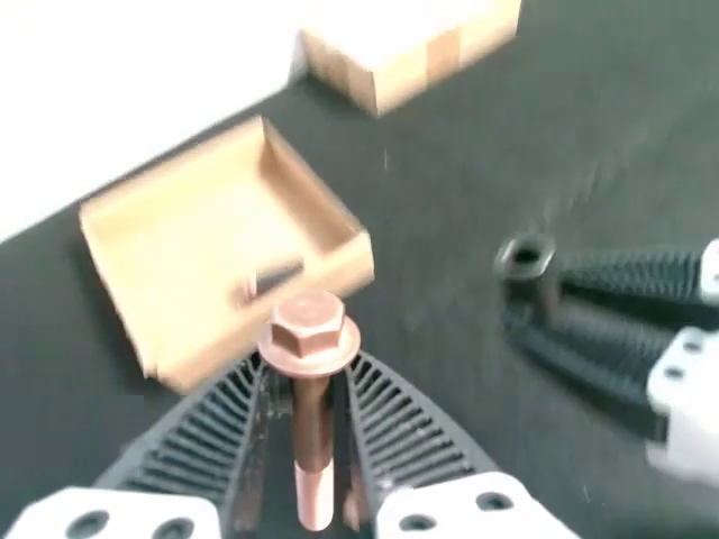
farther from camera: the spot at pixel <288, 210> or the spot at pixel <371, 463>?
the spot at pixel <288, 210>
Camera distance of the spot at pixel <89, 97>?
40.1 cm
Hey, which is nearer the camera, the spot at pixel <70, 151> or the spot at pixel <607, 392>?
the spot at pixel <607, 392>
